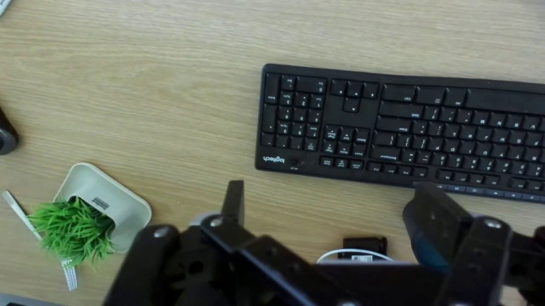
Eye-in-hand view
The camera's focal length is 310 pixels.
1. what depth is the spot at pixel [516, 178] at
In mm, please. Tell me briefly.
396 mm from the camera.
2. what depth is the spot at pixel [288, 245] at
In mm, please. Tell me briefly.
487 mm from the camera.
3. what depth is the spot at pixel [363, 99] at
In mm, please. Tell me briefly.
383 mm from the camera.
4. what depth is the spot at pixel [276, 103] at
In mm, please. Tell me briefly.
397 mm from the camera.
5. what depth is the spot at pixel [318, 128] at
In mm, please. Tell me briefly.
399 mm from the camera.
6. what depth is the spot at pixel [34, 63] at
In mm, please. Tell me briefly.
431 mm from the camera.
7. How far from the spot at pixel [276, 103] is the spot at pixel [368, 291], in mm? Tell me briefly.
About 329 mm.
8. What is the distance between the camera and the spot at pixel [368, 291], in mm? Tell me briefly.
Estimated at 84 mm.
